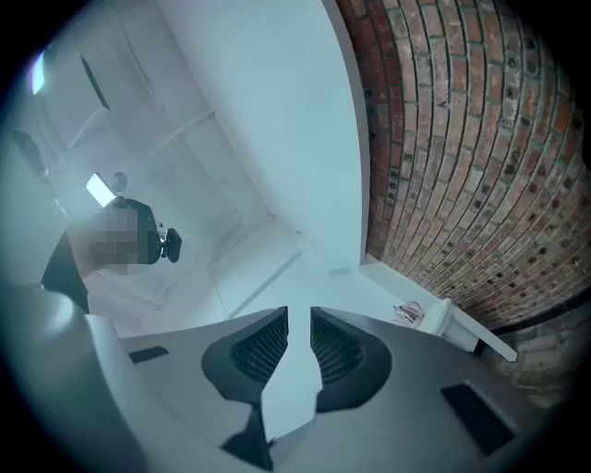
<question>I'd like the distance from the camera to the kettle seen at x=408, y=313. Report lengths in meters. Answer in a sentence.</question>
<answer>Seen from the camera, the kettle seen at x=408, y=313 lies at a depth of 0.71 meters.</answer>
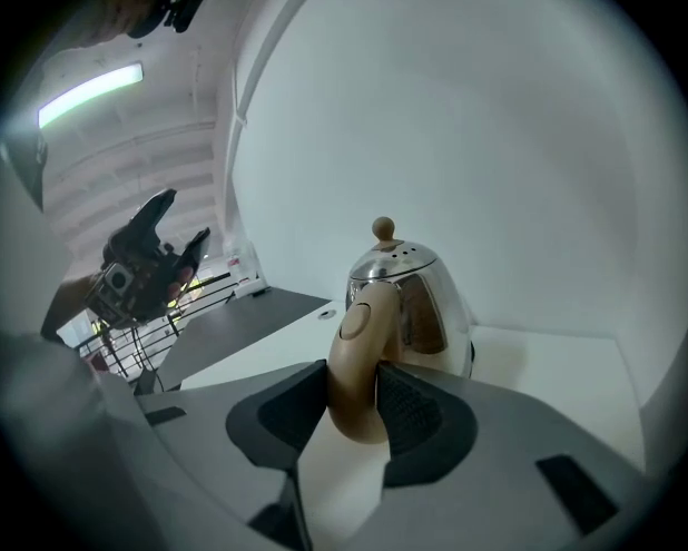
<question>I'd like the distance from the camera to the handle seen at x=357, y=360. Report lengths in meters. Answer in a sentence.</question>
<answer>Seen from the camera, the handle seen at x=357, y=360 lies at a depth of 0.09 meters.</answer>
